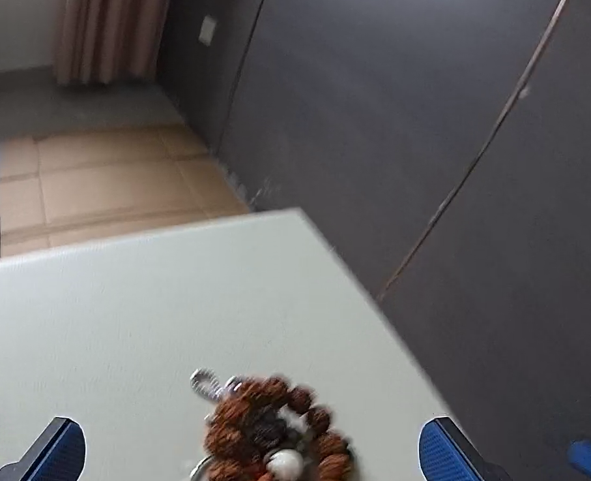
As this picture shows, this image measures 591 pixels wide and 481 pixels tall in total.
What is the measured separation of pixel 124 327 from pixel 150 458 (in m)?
0.093

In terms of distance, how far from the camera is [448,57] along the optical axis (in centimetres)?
60.0

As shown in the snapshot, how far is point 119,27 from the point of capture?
1.276m

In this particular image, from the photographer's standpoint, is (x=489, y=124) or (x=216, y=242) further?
(x=489, y=124)

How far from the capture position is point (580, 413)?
45.8cm

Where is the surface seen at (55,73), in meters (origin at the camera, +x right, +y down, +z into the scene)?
(-0.909, -0.705, 1.289)

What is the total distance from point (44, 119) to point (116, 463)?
4.560 feet

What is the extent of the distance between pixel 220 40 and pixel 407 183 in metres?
0.825

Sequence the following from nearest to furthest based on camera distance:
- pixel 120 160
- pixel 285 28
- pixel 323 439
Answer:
pixel 323 439 < pixel 285 28 < pixel 120 160

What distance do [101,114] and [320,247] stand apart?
1.273m

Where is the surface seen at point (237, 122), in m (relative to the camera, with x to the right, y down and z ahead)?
(-0.163, -0.351, 1.144)

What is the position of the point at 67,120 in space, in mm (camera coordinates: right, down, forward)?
(-782, -456, 1213)

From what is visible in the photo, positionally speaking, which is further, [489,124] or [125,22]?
[125,22]

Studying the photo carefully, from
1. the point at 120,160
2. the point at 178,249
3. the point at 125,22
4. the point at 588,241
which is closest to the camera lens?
the point at 178,249

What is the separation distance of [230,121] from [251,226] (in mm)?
890

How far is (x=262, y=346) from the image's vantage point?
0.275 meters

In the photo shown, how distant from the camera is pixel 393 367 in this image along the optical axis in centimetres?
29.9

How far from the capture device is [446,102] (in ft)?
2.035

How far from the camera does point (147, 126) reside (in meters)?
1.327

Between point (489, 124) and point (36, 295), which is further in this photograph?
point (489, 124)

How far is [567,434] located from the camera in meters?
0.472

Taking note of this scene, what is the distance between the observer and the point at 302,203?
3.153ft

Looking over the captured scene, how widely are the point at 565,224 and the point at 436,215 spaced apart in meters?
0.234
